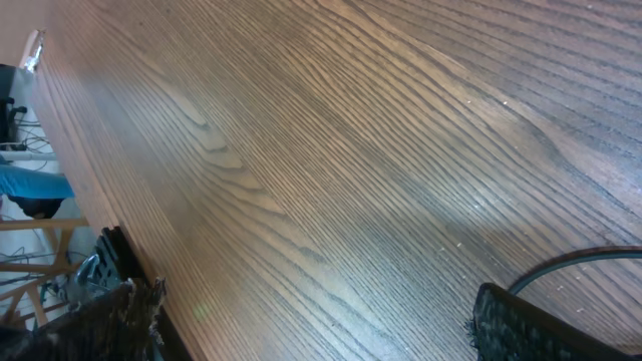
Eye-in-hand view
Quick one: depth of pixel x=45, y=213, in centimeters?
Close to 155 centimeters.

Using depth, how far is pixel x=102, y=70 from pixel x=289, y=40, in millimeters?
~328 millimeters

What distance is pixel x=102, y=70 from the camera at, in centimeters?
It's roughly 45 centimeters from the lens.

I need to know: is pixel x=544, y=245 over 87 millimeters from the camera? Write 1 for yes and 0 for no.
1

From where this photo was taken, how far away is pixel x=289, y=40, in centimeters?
The camera is 27 centimeters from pixel x=289, y=40.

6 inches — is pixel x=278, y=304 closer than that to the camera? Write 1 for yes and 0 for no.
0

